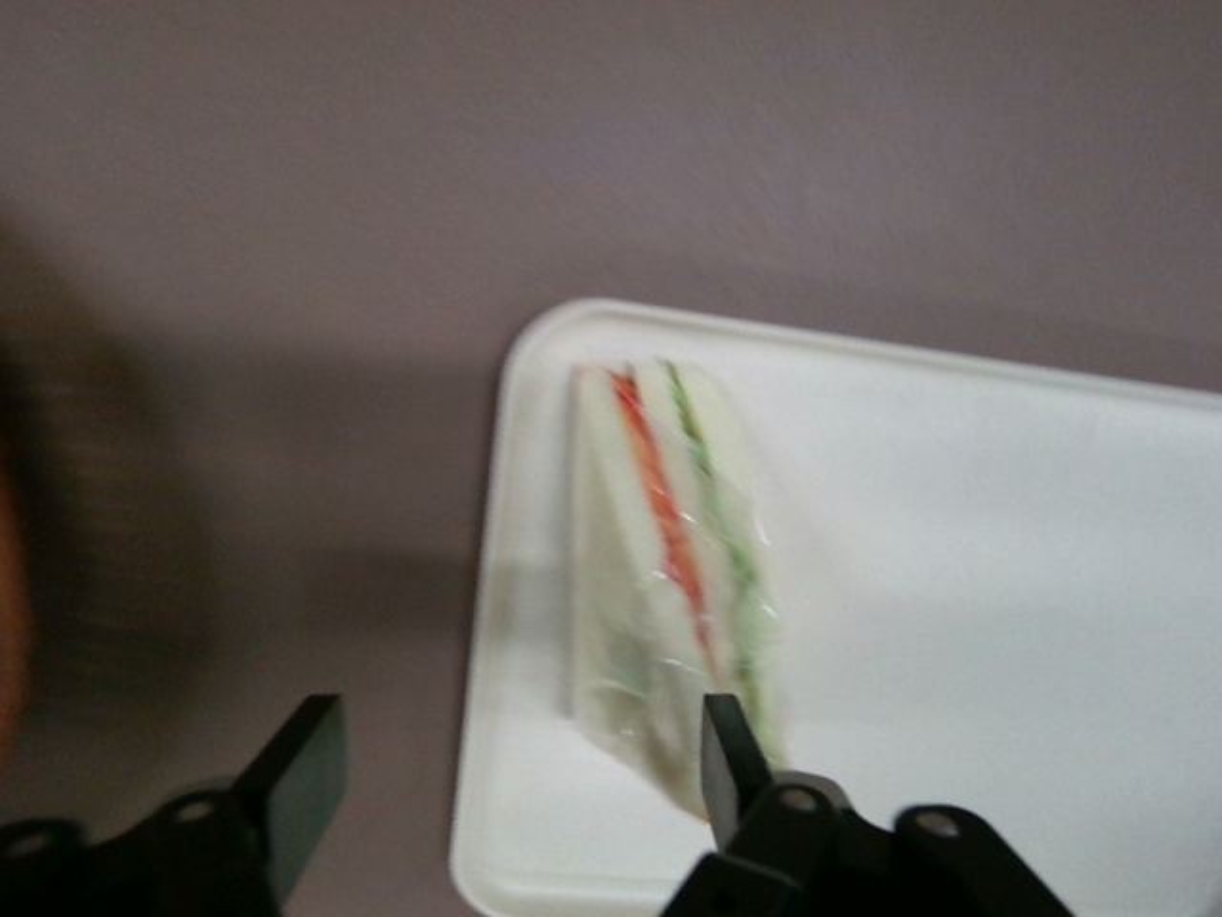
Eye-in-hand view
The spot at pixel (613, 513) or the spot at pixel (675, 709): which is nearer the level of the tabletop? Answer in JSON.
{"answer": "spot at pixel (613, 513)"}
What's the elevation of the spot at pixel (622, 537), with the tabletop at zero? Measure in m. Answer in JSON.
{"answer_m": 0.041}
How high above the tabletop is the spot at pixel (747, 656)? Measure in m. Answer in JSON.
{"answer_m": 0.067}
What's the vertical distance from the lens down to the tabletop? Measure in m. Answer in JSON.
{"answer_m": 0.275}
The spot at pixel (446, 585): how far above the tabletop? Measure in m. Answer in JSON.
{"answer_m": 0.000}
